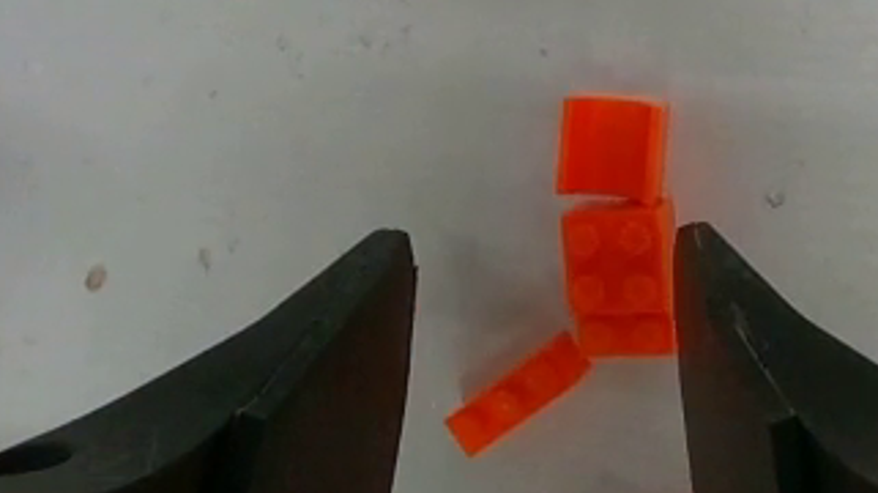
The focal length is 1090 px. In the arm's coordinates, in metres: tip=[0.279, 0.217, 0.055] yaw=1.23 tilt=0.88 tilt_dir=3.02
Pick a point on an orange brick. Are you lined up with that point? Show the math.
Orange brick: pixel (619, 269)
Where the gripper would land, going straight down: (582, 229)
Gap right in the picture ≈ 0.006 m
Gap up in the picture ≈ -0.007 m
Picture right, in the arm's axes = (cos(yaw), sin(yaw)) = (cos(1.23), sin(1.23)) = (0.334, 0.942)
Picture up, in the arm's axes = (-sin(yaw), cos(yaw)) = (-0.942, 0.334)
Move = gap right × picture right + gap up × picture up = 0.006 × (0.334, 0.942) + (-0.007) × (-0.942, 0.334) = (0.009, 0.003) m
New position = tip + move = (0.279, 0.217) + (0.009, 0.003) = (0.288, 0.220) m
Distance to move = √(0.009² + 0.003²) = 0.009 m
Lined up (within 0.02 m)? 0.009 < 0.02, so yes
